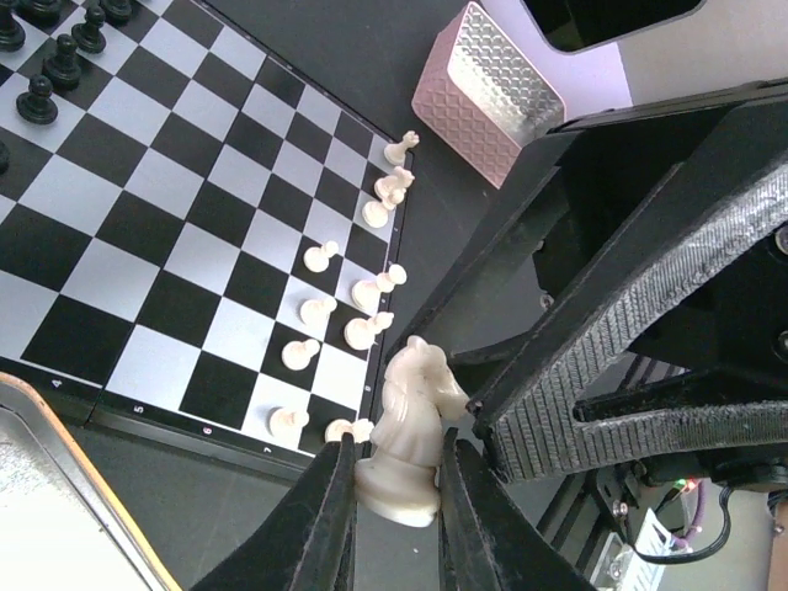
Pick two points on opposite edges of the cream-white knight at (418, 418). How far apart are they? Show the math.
Real size ≈ 3.3 cm
Opposite edges: (387, 519), (441, 348)
Size in the image = sqrt((441 - 387)^2 + (519 - 348)^2) = 179 px
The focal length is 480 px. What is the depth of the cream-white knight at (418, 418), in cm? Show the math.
Distance = focal length * real size / size in the image = 480 * 3.3 / 179 = 8.8 cm
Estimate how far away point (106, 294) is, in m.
0.218
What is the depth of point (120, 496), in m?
0.206
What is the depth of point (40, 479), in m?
0.190
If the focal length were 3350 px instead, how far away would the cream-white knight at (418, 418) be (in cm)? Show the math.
Distance = focal length * real size / size in the image = 3350 * 3.3 / 179 = 61.8 cm
